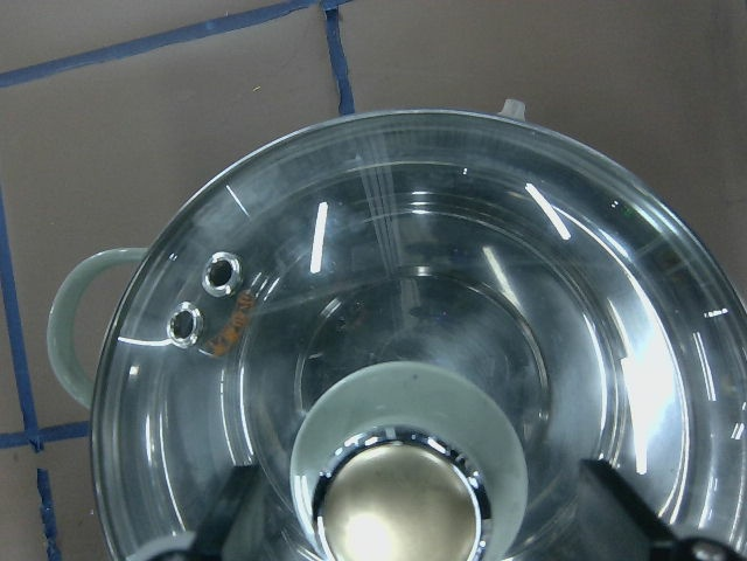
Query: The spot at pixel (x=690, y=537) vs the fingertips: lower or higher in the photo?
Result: Lower.
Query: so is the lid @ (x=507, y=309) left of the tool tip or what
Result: No.
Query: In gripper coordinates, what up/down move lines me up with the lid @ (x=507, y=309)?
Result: 1.3 inches up.
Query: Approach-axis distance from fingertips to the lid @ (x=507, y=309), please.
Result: 4.6 inches.
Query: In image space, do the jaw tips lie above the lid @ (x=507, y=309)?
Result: No.
